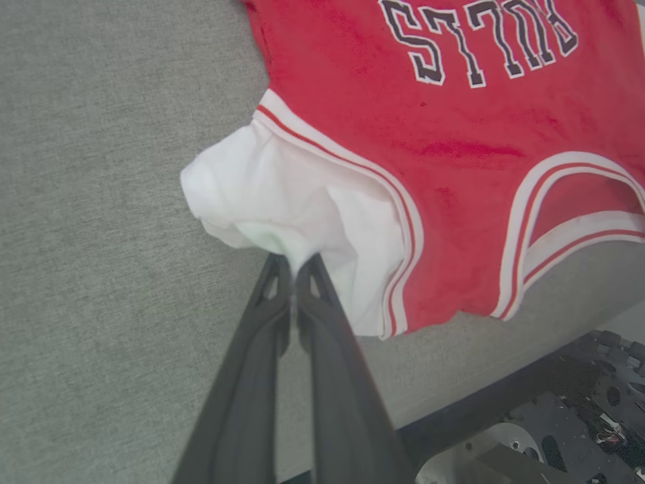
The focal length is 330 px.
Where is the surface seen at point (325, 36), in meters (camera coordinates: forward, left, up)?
(0.194, -0.002, 0.125)

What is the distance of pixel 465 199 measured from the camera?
20.1cm

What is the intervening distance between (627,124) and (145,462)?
0.377 metres

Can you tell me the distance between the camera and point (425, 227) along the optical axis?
0.625 feet

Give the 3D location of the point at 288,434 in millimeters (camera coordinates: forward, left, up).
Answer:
(170, 18, -100)

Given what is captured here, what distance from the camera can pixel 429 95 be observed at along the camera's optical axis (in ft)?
0.680

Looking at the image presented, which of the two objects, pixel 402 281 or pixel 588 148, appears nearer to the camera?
pixel 402 281

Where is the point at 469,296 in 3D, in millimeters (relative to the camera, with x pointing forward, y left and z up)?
(195, -85, -32)

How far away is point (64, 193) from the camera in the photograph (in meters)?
0.153

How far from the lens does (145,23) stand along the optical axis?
0.582 feet

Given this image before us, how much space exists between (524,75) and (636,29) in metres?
0.137

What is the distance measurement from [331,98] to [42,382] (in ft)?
0.676

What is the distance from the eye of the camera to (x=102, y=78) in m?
0.166

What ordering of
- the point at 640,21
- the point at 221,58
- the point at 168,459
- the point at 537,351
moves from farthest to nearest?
the point at 640,21 → the point at 537,351 → the point at 221,58 → the point at 168,459

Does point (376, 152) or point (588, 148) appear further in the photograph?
point (588, 148)

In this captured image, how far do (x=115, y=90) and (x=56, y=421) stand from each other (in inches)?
6.59

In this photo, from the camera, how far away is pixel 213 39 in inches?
7.24

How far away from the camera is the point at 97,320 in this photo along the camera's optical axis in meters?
0.150

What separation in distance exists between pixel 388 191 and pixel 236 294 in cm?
9.9

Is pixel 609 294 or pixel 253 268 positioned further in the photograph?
pixel 609 294

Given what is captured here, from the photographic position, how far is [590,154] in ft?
0.753

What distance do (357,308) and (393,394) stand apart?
0.060 meters

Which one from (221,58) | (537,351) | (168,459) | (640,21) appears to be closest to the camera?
(168,459)
